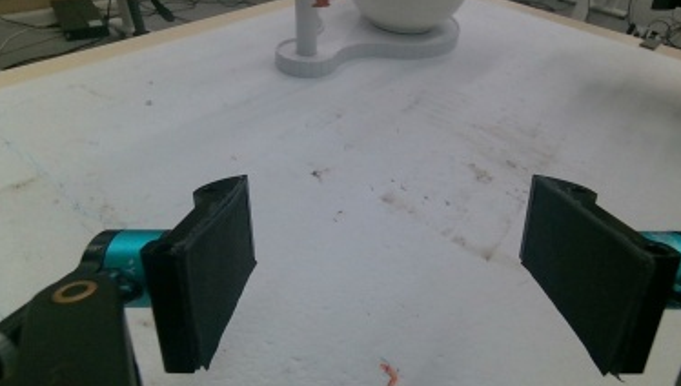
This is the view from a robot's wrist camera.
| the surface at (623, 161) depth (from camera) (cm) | 30.7 |
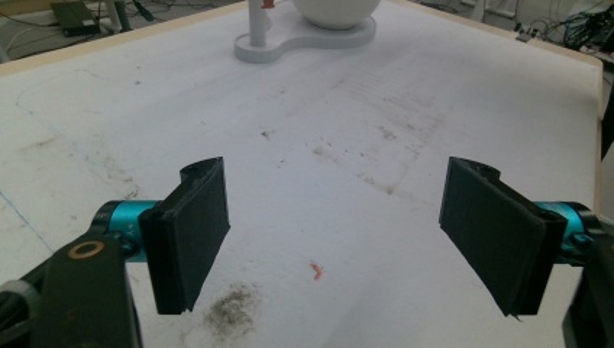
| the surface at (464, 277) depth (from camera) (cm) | 20.2 |
